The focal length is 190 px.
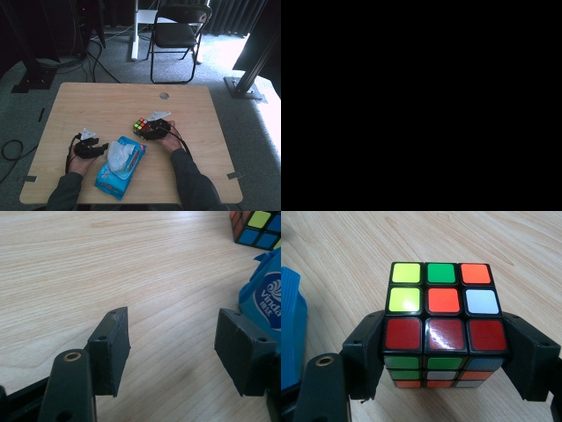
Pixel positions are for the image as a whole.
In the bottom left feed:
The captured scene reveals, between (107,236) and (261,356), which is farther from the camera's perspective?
(107,236)

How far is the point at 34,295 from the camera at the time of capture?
13.1cm

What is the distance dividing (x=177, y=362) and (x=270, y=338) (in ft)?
0.194

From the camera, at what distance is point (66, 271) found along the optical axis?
144 mm

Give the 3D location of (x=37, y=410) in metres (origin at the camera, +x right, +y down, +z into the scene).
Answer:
(-0.032, 0.029, 0.061)

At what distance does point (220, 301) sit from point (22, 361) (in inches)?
5.43

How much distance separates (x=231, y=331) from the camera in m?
0.083

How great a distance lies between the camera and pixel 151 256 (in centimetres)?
16.2

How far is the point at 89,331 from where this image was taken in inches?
4.79

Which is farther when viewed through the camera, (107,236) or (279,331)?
(107,236)

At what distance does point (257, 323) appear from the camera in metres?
0.118

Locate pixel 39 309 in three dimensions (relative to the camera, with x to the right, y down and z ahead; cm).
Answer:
(-6.4, -0.4, 12.6)

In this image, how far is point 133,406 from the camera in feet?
0.335

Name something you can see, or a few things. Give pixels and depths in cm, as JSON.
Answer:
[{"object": "cube", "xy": [261, 228], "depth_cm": 16.8}]

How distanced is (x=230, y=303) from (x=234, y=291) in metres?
0.015

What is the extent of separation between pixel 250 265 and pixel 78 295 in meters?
0.154

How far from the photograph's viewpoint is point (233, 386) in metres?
0.112

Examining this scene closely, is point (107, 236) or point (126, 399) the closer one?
point (126, 399)
